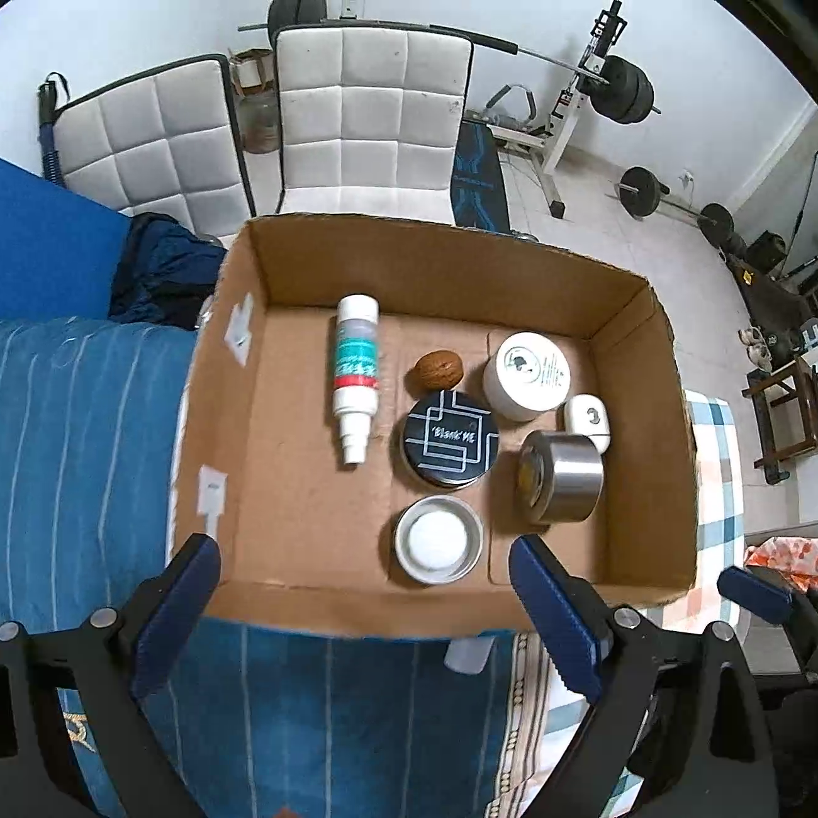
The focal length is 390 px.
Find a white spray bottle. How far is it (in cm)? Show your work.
Pixel: (357, 372)
Edges: (333, 379), (378, 380)
Size in the image = √((378 − 333)² + (380 − 379)²) = 45 px
Real size ≈ 3.3 cm
Depth = focal length × real size / size in the image = 390 × 3.3 / 45 = 28.6 cm
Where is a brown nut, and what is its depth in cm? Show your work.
Pixel: (437, 370)
Edges: (412, 371), (462, 368)
Size in the image = √((462 − 412)² + (371 − 368)²) = 50 px
Real size ≈ 3.9 cm
Depth = focal length × real size / size in the image = 390 × 3.9 / 50 = 30.4 cm
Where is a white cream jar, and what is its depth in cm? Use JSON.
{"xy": [527, 375], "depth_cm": 27.8}
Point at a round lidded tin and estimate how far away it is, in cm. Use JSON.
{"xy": [439, 540], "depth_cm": 26.1}
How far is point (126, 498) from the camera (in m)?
0.277
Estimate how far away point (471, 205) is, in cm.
111.9
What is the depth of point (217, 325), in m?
0.221
